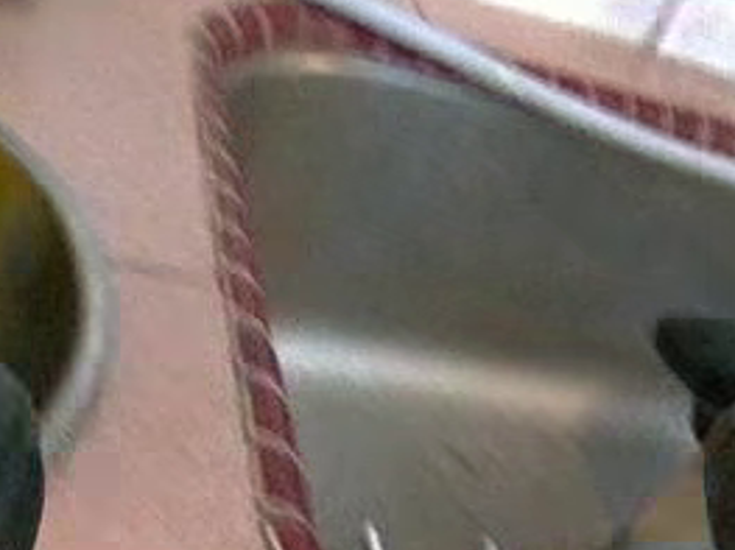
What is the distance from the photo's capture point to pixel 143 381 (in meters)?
0.219

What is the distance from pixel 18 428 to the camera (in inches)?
3.55

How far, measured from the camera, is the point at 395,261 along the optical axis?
479 millimetres

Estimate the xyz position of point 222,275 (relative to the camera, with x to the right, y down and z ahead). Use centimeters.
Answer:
(-3.4, 0.0, 26.1)

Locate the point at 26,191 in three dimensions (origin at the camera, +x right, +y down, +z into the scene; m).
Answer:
(-0.064, -0.016, 0.212)

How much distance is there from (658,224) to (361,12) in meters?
0.164

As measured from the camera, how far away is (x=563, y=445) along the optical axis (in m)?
0.530

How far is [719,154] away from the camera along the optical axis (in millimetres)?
492

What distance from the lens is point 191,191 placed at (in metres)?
0.287

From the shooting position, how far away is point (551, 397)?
53.7cm

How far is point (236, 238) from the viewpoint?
0.277 metres

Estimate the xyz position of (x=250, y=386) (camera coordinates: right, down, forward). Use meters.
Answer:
(-0.025, 0.023, 0.231)

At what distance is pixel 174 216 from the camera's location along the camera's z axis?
0.273 meters

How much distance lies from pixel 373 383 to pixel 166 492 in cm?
30.3

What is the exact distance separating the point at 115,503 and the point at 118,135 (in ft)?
0.431

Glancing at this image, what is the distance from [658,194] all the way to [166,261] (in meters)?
0.289

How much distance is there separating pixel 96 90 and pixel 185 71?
40mm
